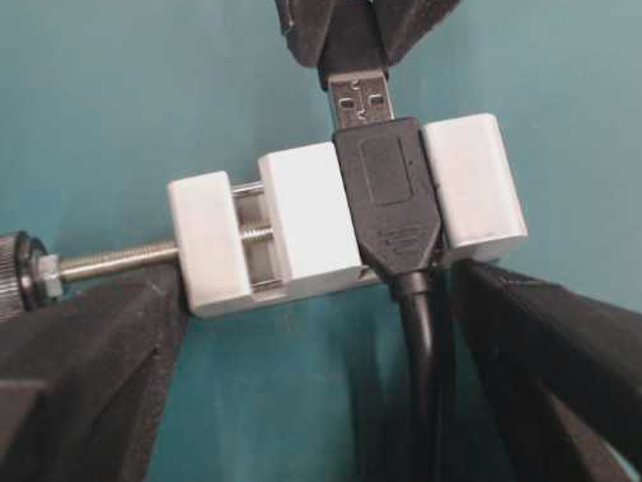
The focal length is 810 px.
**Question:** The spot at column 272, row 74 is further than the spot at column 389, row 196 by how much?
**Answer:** Around 4.4 cm deeper.

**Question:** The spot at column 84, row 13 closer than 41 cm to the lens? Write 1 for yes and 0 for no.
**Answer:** 1

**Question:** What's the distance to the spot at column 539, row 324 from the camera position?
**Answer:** Maybe 11.0 cm.

